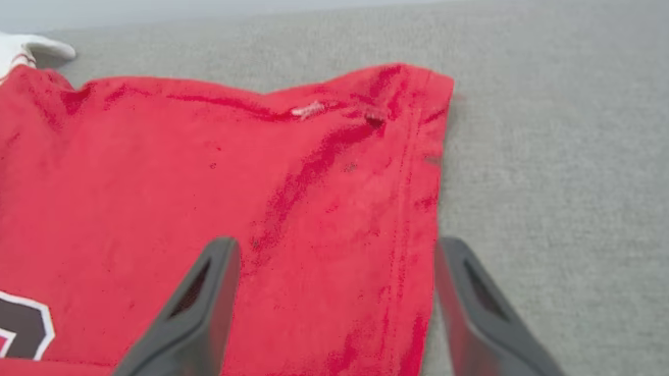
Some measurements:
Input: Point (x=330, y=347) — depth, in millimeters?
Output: about 170 mm
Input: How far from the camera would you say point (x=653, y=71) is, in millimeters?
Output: about 270 mm
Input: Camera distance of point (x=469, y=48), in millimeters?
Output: about 304 mm
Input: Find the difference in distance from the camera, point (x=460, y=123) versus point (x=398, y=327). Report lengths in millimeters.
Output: about 78 mm
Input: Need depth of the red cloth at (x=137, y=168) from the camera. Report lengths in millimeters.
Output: about 250 mm
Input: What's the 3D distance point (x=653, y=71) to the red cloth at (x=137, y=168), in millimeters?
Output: about 276 mm
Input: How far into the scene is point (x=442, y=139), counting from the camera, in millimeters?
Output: about 235 mm
